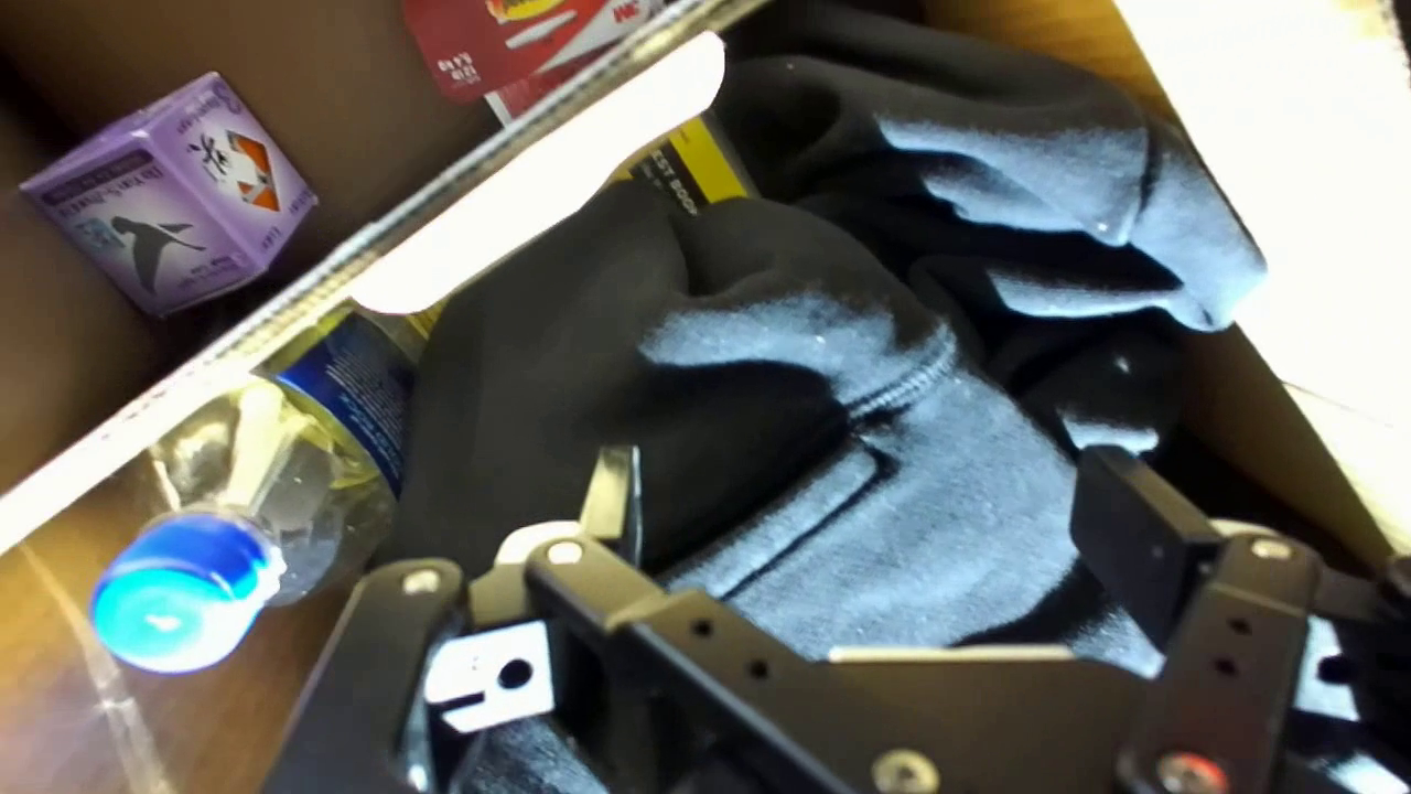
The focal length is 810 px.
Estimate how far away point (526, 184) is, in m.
0.178
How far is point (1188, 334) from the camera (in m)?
0.284
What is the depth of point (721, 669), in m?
0.086
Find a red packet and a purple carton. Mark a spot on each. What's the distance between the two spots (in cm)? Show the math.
Red packet: pixel (496, 44), depth ≈ 33.9 cm
Purple carton: pixel (172, 193), depth ≈ 29.7 cm
Gap in the image plane ≈ 13.0 cm
Depth gap = 33.9 - 29.7 = 4.2 cm
Total distance = sqrt(gap in the image plane^2 + depth gap^2) = sqrt(13.0^2 + 4.2^2) = 13.7 cm
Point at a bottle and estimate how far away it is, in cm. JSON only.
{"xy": [303, 486], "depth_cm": 22.0}
